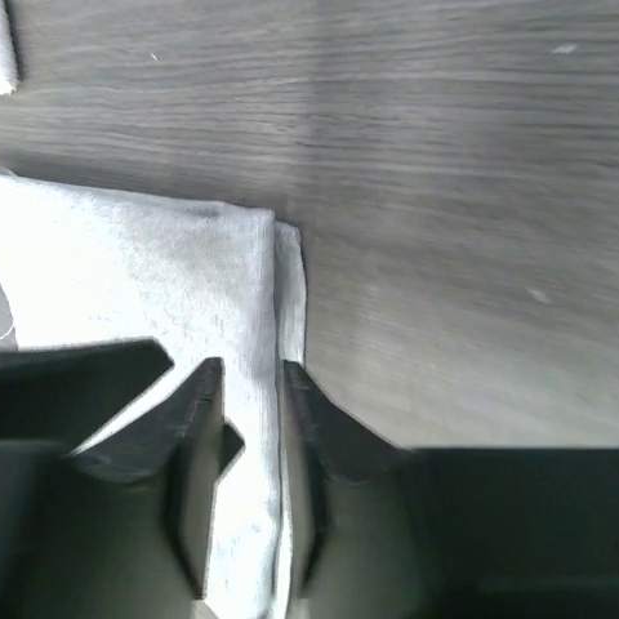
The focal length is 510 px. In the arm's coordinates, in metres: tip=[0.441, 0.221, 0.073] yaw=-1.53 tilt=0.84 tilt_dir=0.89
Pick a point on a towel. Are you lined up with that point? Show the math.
Towel: at (94, 265)
Going straight down, the gripper lands at: (348, 316)
Offset right in the image ≈ -0.145 m
Offset up in the image ≈ -0.003 m
Image right, in the arm's axes = (cos(yaw), sin(yaw)) = (cos(-1.53), sin(-1.53)) = (0.041, -0.999)
Image up, in the arm's axes = (-sin(yaw), cos(yaw)) = (0.999, 0.041)
Move = offset right × image right + offset up × image up = -0.145 × (0.041, -0.999) + (-0.003) × (0.999, 0.041) = (-0.009, 0.145) m
Goal = tip + move = (0.441, 0.221) + (-0.009, 0.145) = (0.432, 0.366) m
Length of the move = √((-0.009)² + 0.145²) = 0.145 m
Lined up (within 0.02 m)? 0.145 ≥ 0.02, so no
